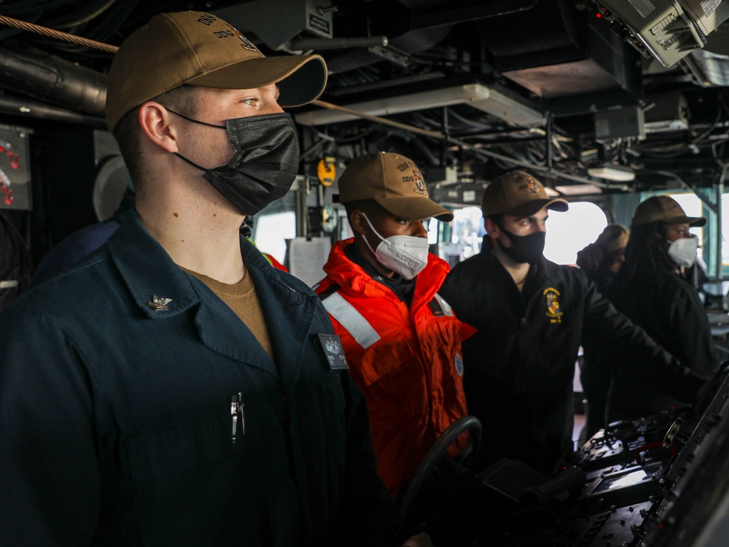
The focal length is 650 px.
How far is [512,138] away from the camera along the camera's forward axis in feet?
20.9

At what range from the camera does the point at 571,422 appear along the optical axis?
2.72 metres

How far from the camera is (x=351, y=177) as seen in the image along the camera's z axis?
2328mm

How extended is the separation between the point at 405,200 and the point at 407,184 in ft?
0.24

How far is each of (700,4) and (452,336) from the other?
1219 mm

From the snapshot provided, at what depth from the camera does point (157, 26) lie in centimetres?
113

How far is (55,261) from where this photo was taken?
1723 millimetres

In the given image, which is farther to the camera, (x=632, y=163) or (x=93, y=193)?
(x=632, y=163)

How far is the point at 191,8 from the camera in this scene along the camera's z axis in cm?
298

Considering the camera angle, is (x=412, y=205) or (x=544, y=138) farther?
(x=544, y=138)

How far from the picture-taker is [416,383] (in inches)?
77.3

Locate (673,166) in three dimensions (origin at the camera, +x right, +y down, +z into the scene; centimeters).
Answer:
(478, -166, 1006)

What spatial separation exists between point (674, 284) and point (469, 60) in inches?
68.9

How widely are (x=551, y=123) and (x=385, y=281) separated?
134 inches

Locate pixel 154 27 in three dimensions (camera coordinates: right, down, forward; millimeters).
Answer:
(-368, -431, 1134)

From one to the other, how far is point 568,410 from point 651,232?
4.46 ft

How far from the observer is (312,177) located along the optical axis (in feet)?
19.4

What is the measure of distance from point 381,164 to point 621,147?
175 inches

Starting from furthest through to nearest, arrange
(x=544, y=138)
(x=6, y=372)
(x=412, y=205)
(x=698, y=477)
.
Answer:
1. (x=544, y=138)
2. (x=412, y=205)
3. (x=6, y=372)
4. (x=698, y=477)

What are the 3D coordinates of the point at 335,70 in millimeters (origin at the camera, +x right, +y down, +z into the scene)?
(-173, -1212, 3876)

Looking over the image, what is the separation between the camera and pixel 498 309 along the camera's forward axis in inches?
103

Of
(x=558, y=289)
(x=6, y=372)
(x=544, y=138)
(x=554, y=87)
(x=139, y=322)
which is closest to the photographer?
(x=6, y=372)
